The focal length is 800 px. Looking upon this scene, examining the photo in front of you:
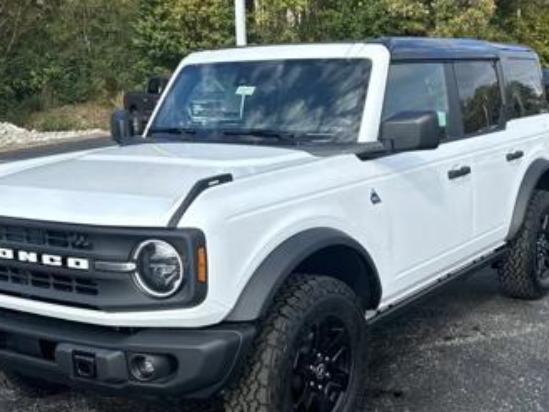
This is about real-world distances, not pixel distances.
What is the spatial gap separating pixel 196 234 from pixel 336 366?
3.69 ft

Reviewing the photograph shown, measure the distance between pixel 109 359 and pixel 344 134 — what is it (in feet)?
5.61

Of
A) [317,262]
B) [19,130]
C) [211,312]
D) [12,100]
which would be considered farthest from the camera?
[12,100]

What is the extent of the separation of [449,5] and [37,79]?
1491cm

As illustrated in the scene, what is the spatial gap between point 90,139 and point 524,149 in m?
16.1

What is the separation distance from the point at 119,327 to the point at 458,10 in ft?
92.3

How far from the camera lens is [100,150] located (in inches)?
173

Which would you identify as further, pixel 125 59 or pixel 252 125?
pixel 125 59

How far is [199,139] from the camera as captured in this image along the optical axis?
4465mm

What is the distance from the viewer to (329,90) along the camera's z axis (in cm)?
428

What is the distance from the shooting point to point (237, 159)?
12.2ft

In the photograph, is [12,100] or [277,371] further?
[12,100]

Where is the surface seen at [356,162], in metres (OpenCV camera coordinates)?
(0.39, -0.21, 3.82)

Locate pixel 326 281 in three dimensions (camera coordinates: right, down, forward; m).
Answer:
(0.23, 0.33, 3.54)

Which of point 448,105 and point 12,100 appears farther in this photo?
point 12,100

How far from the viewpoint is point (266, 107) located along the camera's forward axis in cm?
440

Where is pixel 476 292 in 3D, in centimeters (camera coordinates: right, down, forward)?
(160, 69, 621)

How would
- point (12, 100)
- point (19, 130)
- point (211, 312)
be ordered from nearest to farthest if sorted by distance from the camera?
point (211, 312)
point (19, 130)
point (12, 100)

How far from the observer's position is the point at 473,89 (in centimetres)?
510

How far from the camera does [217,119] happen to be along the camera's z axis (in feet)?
14.9

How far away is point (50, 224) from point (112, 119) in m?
2.17

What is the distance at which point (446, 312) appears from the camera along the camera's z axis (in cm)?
575

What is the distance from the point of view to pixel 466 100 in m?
4.97
